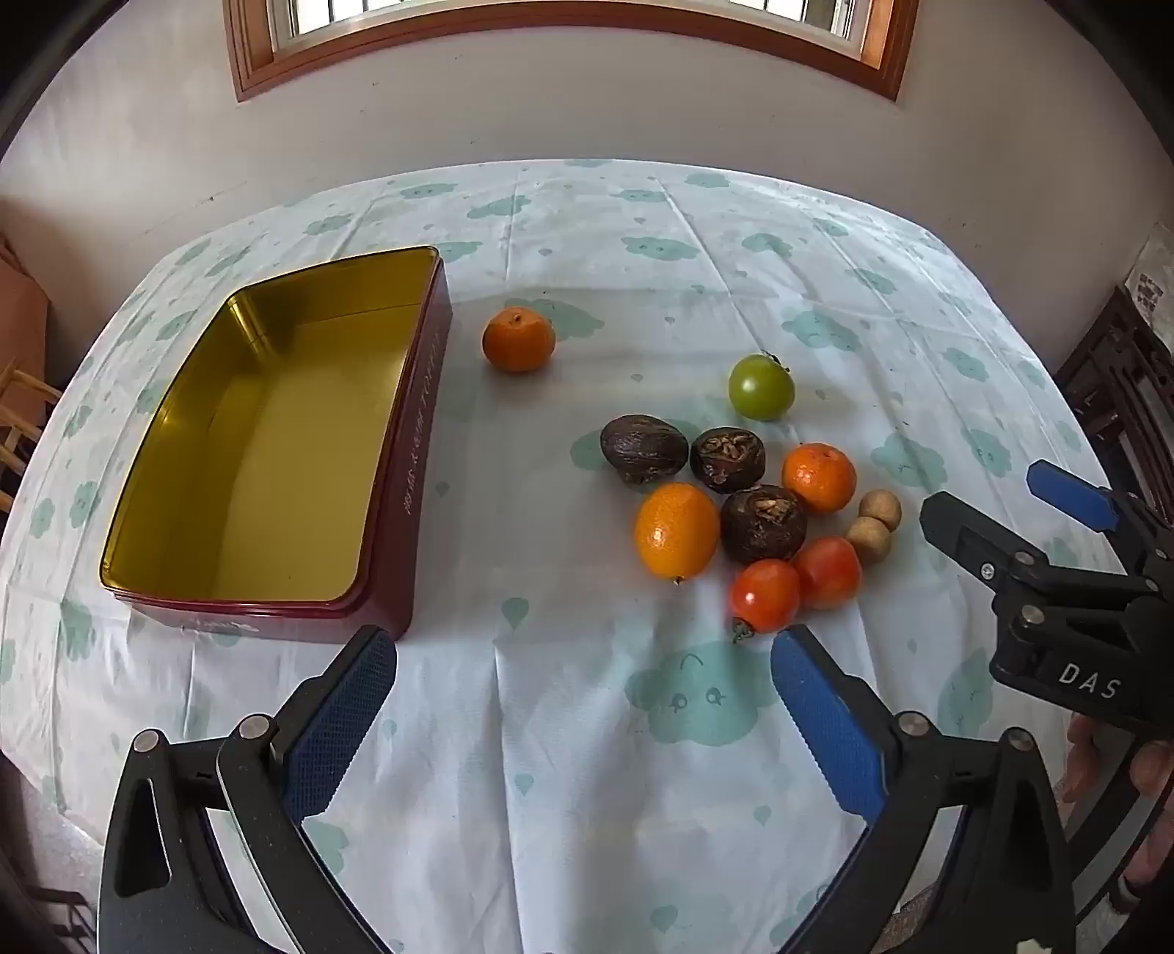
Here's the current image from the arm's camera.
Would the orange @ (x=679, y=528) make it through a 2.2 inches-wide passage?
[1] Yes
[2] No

[1]

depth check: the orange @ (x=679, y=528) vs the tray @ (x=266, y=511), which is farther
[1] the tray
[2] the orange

[1]

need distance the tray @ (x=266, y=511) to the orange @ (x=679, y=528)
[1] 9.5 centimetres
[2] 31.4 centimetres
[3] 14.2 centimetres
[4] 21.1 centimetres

[4]

